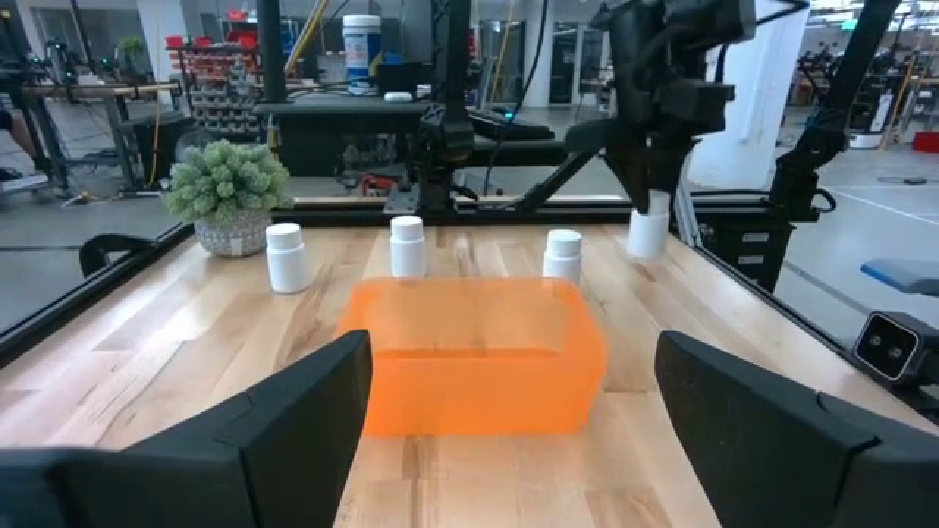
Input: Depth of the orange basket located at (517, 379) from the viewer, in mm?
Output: It's about 327 mm away.
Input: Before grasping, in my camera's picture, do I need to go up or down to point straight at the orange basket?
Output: Should be down.
